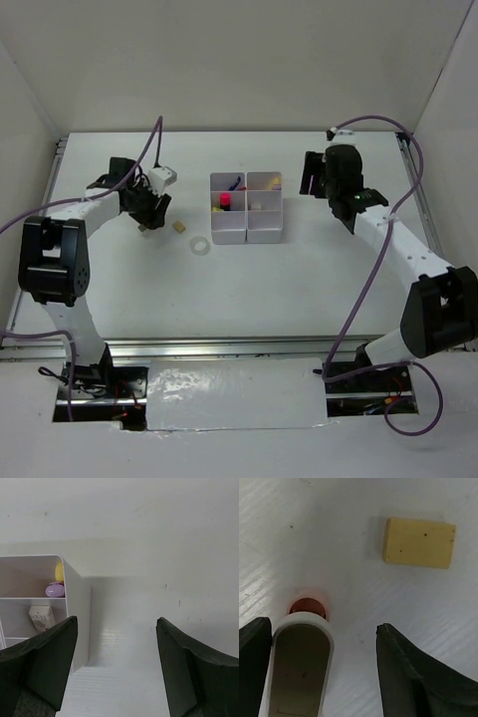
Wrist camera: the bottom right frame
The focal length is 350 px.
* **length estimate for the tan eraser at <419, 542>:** 1.3 in
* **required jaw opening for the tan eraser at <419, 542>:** 0.9 in
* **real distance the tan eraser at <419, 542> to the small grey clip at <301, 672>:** 3.3 in
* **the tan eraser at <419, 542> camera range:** 6.6 in
